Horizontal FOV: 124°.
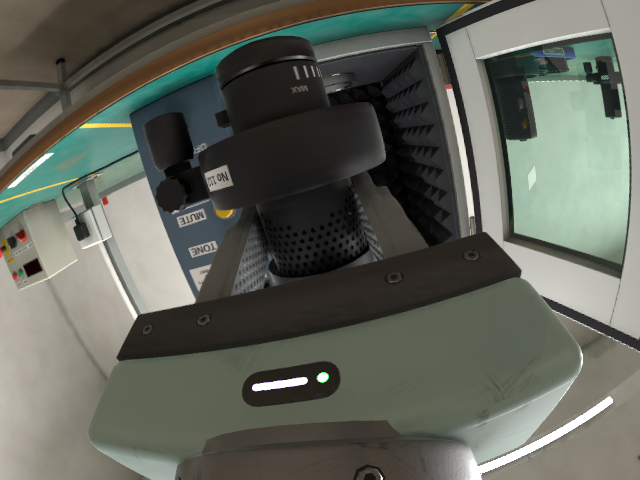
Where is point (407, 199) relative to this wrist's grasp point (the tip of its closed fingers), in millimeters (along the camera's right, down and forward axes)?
(190, -60, 414)

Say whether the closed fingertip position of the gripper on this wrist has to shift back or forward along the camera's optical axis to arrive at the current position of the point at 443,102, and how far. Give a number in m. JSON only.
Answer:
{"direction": "forward", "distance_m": 0.124}

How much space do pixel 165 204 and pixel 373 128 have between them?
0.357 ft

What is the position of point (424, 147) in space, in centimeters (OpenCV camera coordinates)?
(15.0, -13.3, 39.5)

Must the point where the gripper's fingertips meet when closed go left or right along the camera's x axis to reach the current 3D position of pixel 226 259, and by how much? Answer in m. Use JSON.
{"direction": "left", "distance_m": 0.032}

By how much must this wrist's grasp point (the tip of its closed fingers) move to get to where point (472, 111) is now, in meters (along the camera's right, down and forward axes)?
(0.178, -0.119, 0.098)

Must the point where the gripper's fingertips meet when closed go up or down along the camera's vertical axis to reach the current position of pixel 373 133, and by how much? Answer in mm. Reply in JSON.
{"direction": "up", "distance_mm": 23}

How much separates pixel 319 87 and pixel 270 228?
0.251 ft

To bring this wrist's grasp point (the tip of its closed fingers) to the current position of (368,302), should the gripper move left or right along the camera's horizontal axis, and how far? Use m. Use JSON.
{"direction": "right", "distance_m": 0.018}

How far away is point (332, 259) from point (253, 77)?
0.096 meters

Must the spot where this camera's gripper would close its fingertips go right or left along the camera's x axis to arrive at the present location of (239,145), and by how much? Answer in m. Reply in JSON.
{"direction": "left", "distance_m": 0.025}

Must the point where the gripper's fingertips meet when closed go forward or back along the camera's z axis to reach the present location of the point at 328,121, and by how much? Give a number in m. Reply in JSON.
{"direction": "back", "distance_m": 0.074}

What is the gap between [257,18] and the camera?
0.218 metres

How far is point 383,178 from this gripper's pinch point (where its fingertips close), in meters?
0.423

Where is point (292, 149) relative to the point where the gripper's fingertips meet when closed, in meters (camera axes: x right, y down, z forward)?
(-0.003, -0.009, -0.075)

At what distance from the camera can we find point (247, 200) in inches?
4.69

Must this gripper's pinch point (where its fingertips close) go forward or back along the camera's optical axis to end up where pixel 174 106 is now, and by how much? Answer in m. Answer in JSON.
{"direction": "forward", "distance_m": 0.111}

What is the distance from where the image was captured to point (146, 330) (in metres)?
0.074

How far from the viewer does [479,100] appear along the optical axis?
265 millimetres

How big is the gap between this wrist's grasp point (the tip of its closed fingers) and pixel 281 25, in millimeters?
178
